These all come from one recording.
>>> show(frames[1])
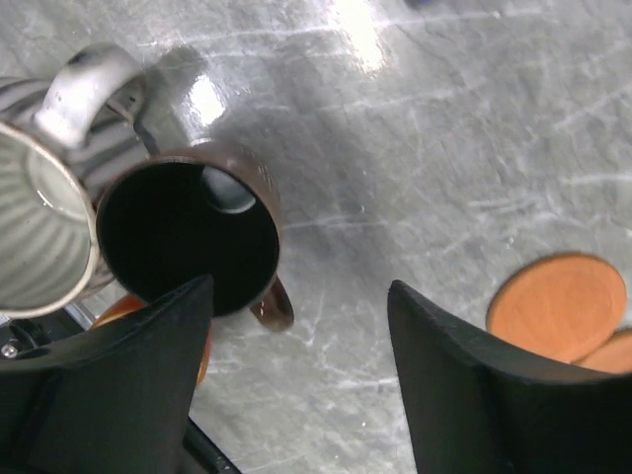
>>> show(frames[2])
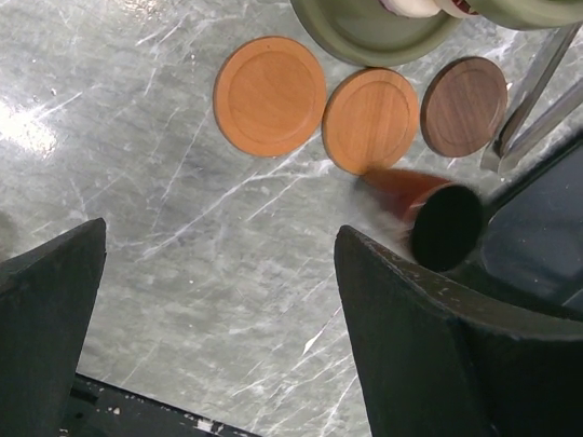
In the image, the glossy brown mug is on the right.
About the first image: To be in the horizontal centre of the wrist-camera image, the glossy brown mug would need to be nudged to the right.
